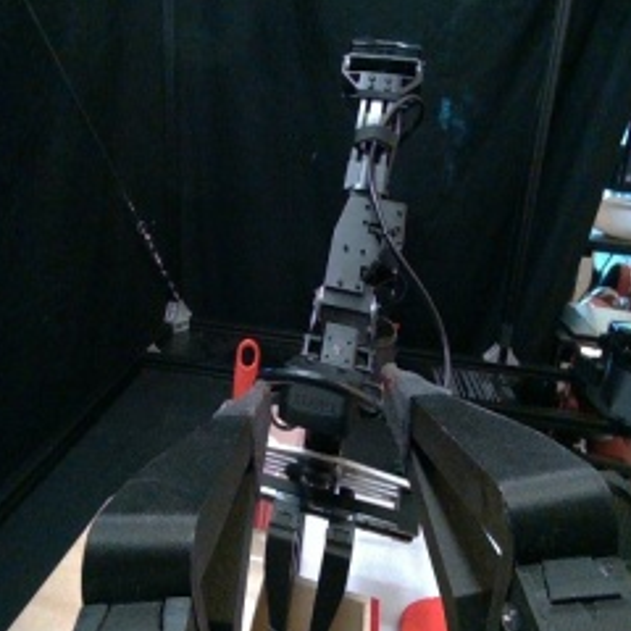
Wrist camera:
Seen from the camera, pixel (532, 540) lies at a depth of 7.0cm.
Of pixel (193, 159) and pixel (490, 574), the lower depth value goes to pixel (490, 574).
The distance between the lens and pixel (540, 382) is 77.7cm.
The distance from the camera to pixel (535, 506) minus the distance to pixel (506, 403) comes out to -64.0cm.
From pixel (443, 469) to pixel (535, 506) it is 2.9cm.
